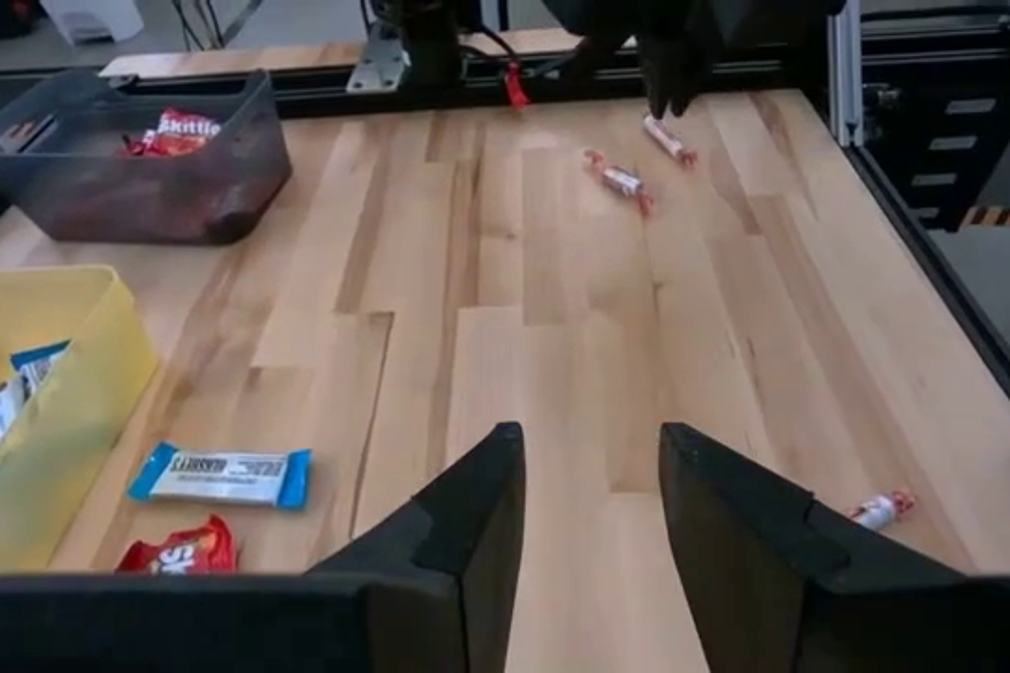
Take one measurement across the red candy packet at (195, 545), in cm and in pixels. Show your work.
Physical size ≈ 5.0 cm
Edge pixels: (128, 549), (233, 543)
Size in pixels = √((233 - 128)² + (549 - 543)²) = 105 px
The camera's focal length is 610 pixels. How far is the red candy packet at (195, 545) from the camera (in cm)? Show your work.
Depth = focal length × physical size / size in pixels = 610 × 5.0 / 105 = 29.0 cm
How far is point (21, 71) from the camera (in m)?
2.764
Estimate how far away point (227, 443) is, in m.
0.345
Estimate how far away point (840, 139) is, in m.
0.520
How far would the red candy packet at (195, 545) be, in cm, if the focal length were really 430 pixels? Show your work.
Depth = focal length × physical size / size in pixels = 430 × 5.0 / 105 = 20.5 cm
